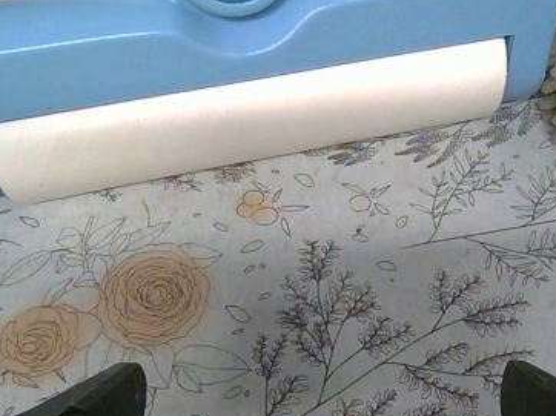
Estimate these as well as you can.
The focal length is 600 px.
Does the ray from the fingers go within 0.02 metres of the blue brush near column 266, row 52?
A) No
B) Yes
A
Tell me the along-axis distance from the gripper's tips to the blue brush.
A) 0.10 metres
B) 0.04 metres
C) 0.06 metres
A
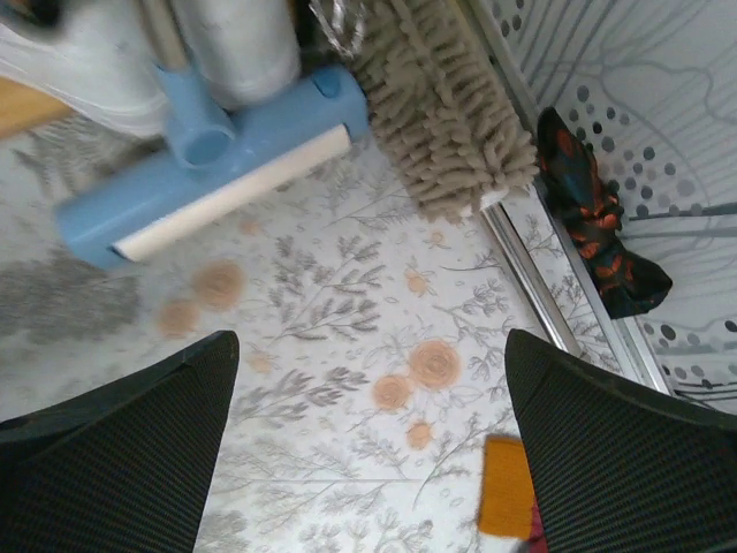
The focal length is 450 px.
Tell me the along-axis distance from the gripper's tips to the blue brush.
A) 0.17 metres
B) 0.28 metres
A
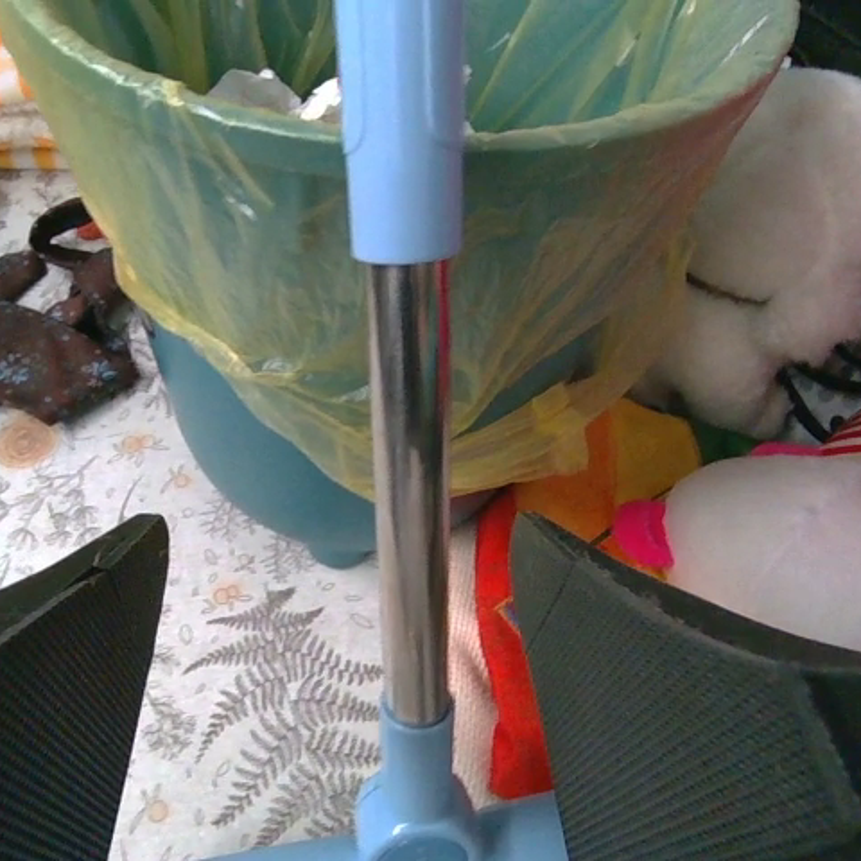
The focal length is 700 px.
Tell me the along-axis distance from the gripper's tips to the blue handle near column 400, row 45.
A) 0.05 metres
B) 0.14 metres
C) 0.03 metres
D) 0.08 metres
A
